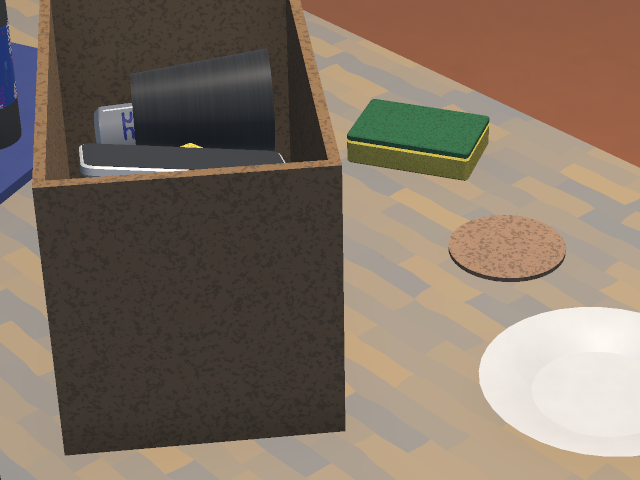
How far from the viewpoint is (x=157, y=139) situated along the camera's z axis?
130.6 cm

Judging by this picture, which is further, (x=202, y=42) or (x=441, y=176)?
(x=441, y=176)

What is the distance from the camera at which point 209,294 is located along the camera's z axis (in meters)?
1.196

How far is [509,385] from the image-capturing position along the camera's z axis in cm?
129.6

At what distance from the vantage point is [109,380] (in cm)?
122.5

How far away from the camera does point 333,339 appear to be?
4.030ft

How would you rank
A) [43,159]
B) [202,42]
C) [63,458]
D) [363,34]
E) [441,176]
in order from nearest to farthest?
[43,159] < [63,458] < [202,42] < [441,176] < [363,34]

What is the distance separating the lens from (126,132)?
1372mm

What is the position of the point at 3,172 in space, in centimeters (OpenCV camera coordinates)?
(-28.0, -6.0, 157.3)

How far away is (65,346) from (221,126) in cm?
20.6

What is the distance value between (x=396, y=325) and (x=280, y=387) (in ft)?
0.546

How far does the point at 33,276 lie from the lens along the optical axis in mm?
1449

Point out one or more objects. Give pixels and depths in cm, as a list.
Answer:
- coaster (507, 248): 146.5 cm
- phone (164, 159): 124.5 cm

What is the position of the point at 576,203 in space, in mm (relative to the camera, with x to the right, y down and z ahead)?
(221, -31, 1531)

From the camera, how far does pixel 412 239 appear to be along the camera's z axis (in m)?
1.487

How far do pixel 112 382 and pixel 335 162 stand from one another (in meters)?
0.224

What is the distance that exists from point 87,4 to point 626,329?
1.597ft

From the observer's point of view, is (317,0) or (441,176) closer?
(441,176)
